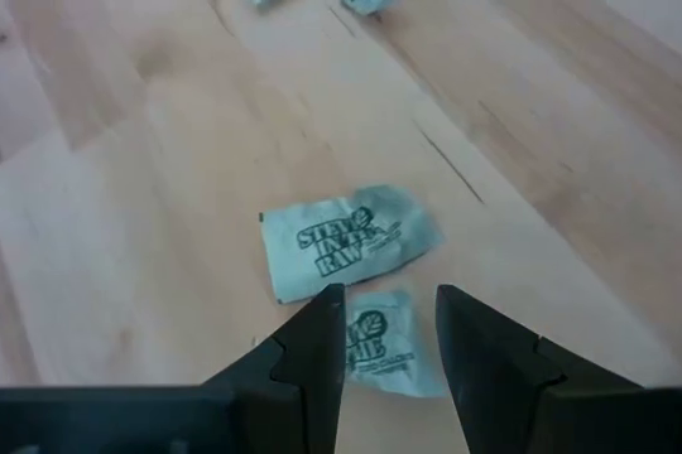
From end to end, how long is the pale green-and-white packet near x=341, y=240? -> 5.7 cm
